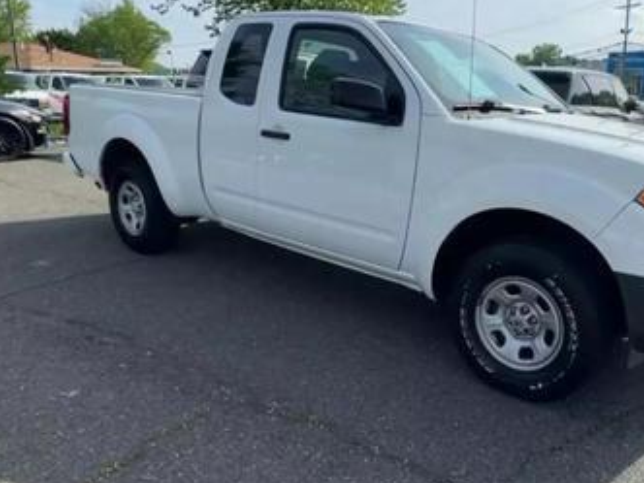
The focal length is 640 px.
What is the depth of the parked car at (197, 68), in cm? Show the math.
Opposite edges: (204, 48), (192, 88)
Real span ≈ 38.2 cm
Apparent span = √((204 − 192)² + (88 − 48)²) = 42 px
Depth = focal length × real span ÷ apparent span = 640 × 38.2 ÷ 42 = 582.1 cm
